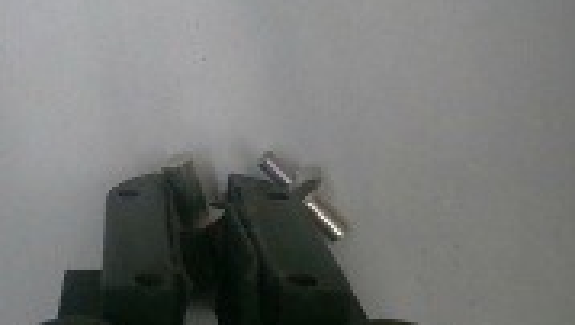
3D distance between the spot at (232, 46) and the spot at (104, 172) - 28 millimetres
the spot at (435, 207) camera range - 115 millimetres
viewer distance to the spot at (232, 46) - 109 millimetres
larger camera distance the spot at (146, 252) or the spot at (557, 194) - the spot at (557, 194)
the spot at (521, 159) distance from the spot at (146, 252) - 65 millimetres
